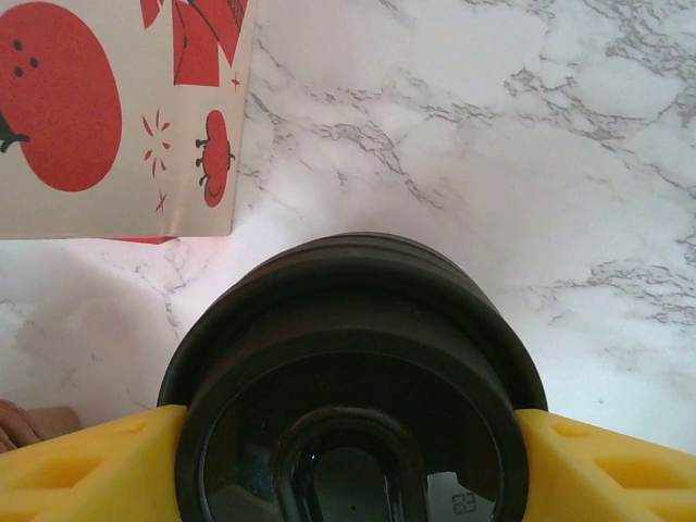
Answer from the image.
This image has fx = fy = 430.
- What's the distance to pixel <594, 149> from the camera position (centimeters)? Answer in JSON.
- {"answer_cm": 17.8}
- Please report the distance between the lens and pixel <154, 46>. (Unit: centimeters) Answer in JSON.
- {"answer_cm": 12.2}
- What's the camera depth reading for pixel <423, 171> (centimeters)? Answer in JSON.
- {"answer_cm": 18.8}
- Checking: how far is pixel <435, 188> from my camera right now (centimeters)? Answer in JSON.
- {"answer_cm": 18.8}
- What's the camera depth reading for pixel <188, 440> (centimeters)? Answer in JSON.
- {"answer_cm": 8.0}
